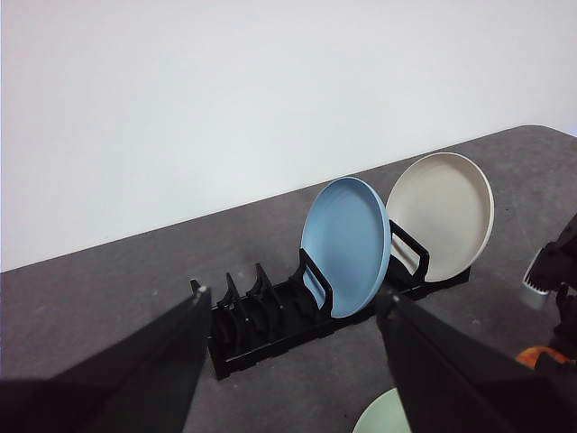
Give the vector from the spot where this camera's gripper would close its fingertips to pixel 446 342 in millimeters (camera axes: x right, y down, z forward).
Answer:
(34, 1, -40)

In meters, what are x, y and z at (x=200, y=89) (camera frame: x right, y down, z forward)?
(-0.175, -0.236, 0.759)

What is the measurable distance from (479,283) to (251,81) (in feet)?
1.768

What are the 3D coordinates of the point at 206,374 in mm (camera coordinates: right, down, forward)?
(-117, 209, 546)

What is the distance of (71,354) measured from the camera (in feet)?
1.946

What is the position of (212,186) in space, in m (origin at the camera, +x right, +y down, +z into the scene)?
(-0.174, -0.065, 0.859)

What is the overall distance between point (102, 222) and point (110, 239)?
1.66 inches

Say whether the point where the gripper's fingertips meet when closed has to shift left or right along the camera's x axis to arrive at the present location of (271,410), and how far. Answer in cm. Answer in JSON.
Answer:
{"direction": "left", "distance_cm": 2.8}

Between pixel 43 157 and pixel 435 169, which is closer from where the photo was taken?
pixel 435 169

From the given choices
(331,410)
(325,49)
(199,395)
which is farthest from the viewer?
(325,49)

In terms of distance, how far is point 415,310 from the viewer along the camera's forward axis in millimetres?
110

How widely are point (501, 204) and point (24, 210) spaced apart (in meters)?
0.893

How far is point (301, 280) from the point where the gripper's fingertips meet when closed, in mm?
520

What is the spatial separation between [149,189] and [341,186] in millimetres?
408

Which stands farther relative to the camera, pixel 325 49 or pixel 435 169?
pixel 325 49

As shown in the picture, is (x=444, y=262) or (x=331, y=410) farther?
(x=444, y=262)

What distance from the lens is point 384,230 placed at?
508 mm

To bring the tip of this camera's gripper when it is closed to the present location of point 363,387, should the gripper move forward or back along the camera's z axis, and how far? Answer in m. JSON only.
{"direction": "forward", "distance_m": 0.377}

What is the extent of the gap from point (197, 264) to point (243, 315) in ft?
0.800

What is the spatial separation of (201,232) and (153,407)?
0.756 metres

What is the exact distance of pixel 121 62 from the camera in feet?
2.276

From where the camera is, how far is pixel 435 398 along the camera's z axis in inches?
3.60

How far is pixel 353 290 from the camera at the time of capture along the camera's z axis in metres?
0.578

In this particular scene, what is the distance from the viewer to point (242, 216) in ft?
2.847

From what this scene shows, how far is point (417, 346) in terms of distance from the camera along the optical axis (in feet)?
0.323

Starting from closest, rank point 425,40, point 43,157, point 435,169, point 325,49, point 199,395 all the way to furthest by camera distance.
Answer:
1. point 199,395
2. point 435,169
3. point 43,157
4. point 325,49
5. point 425,40

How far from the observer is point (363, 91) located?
879 mm
